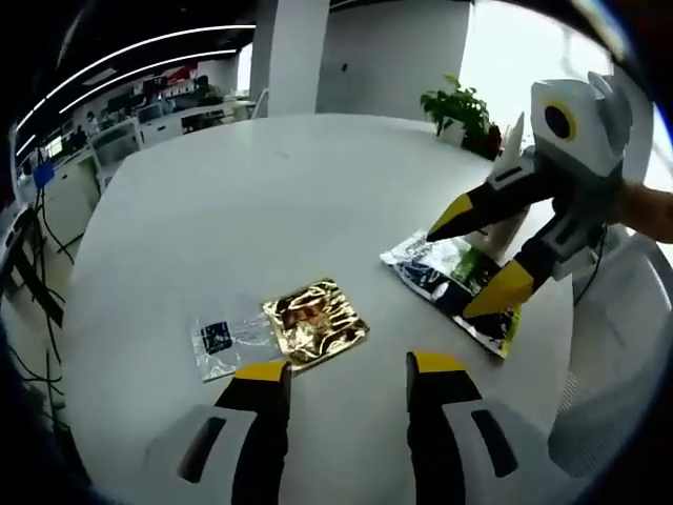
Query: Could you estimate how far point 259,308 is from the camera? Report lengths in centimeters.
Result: 16.3 cm
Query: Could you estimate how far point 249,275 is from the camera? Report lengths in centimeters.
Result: 18.6 cm
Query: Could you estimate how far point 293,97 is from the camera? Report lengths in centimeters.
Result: 225.3 cm
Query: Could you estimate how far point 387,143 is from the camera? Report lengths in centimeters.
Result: 61.2 cm
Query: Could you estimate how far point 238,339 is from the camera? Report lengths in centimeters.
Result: 14.0 cm
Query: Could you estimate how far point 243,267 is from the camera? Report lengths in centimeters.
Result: 19.1 cm
